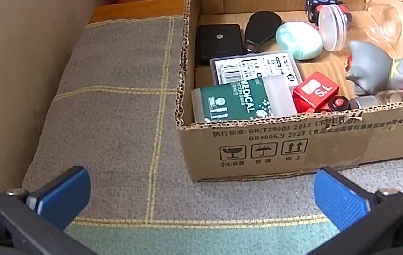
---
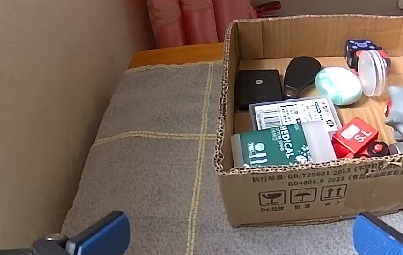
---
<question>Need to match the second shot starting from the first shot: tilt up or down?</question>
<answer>Up.</answer>
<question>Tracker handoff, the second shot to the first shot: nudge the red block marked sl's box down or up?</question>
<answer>Up.</answer>
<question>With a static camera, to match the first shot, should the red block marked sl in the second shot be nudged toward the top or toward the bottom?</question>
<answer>Toward the top.</answer>
